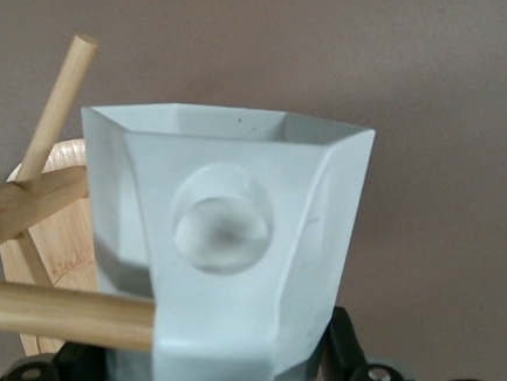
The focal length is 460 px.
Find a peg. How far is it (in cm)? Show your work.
Position in the image: (8, 304)
Endpoints: (6, 331), (13, 282)
Span in the image = sqrt((13 - 6)^2 + (331 - 282)^2) = 49 px
Physical span: about 1.0 cm
Depth = focal length * physical span / span in the image = 460 * 1.0 / 49 = 9.4 cm
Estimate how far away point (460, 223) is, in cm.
39.5
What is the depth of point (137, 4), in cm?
34.5
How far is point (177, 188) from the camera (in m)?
0.10
